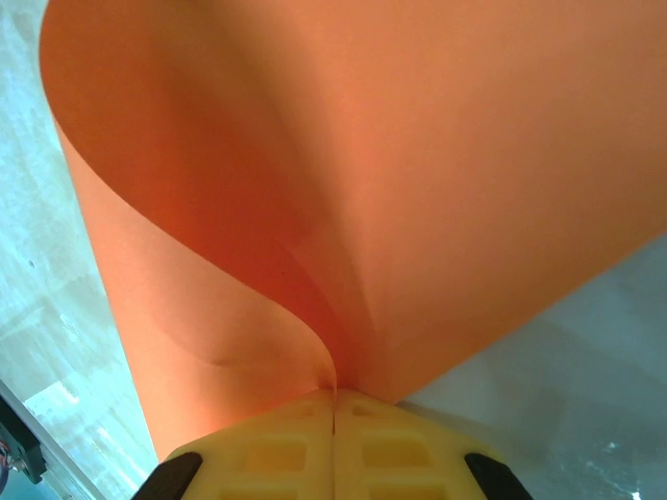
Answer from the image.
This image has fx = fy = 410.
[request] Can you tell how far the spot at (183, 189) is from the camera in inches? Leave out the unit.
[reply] 3.1
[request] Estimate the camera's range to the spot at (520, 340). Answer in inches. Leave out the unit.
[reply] 2.4
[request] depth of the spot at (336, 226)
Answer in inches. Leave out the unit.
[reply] 2.8
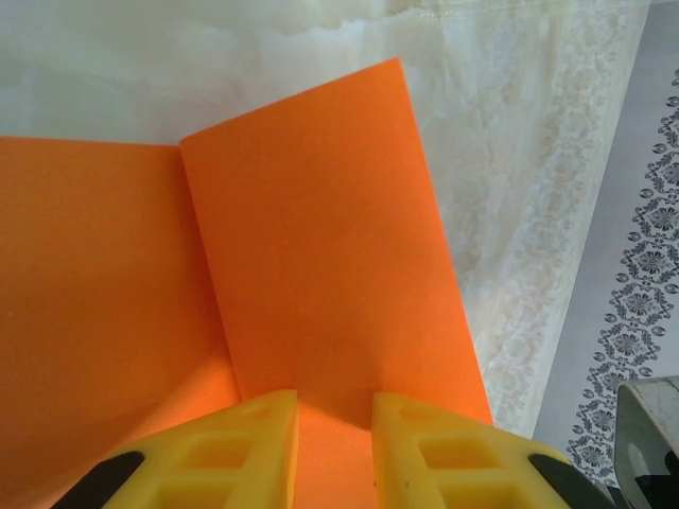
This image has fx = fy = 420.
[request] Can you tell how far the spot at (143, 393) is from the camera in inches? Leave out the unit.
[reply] 3.4
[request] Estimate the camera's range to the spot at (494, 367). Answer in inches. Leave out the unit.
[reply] 12.4
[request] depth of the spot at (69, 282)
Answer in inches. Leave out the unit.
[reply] 2.8
